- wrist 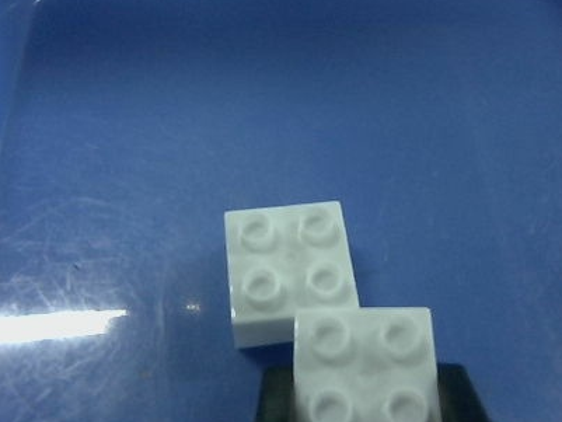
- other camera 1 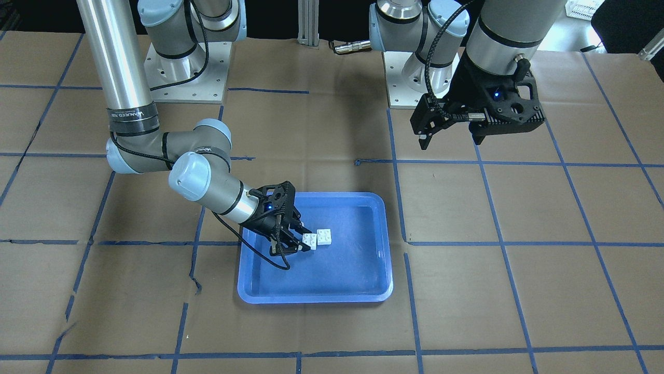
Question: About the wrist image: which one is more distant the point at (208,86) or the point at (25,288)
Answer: I think the point at (208,86).

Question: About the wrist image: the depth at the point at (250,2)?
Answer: I'd estimate 9.7 inches.

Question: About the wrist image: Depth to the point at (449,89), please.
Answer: Its depth is about 8.9 inches.

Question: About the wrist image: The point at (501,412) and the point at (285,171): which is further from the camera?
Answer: The point at (285,171), it's more distant.

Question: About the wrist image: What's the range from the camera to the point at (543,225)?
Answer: Depth: 7.8 inches.

